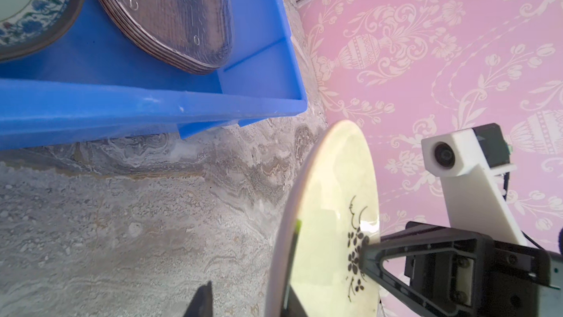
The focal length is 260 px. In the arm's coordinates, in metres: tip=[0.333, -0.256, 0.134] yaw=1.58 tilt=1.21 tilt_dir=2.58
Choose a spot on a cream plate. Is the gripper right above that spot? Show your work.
Cream plate: at (332, 202)
Spot straight below the gripper: (82, 290)
Error right in the picture ~ 0.069 m
Error up in the picture ~ 0.043 m
Picture right, in the arm's axes = (cos(yaw), sin(yaw)) = (cos(1.58), sin(1.58)) = (-0.009, 1.000)
Picture up, in the arm's axes = (-sin(yaw), cos(yaw)) = (-1.000, -0.009)
Move = error right * picture right + error up * picture up = 0.069 * (-0.009, 1.000) + 0.043 * (-1.000, -0.009) = (-0.044, 0.069) m
Target = tip + move = (0.333, -0.256) + (-0.044, 0.069) = (0.289, -0.187) m
Length of the move = sqrt((-0.044)**2 + 0.069**2) = 0.082 m
Lined up (within 0.02 m)? 0.082 >= 0.02, so no
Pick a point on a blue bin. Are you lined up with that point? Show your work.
Blue bin: at (87, 89)
Spot straight below the gripper: (82, 290)
Error right in the picture ~ -0.059 m
Error up in the picture ~ 0.060 m
Picture right, in the arm's axes = (cos(yaw), sin(yaw)) = (cos(1.58), sin(1.58)) = (-0.009, 1.000)
Picture up, in the arm's axes = (-sin(yaw), cos(yaw)) = (-1.000, -0.009)
Move = error right * picture right + error up * picture up = -0.059 * (-0.009, 1.000) + 0.060 * (-1.000, -0.009) = (-0.059, -0.060) m
Target = tip + move = (0.333, -0.256) + (-0.059, -0.060) = (0.274, -0.316) m
Length of the move = sqrt((-0.059)**2 + (-0.060)**2) = 0.084 m
Lined up (within 0.02 m)? 0.084 >= 0.02, so no
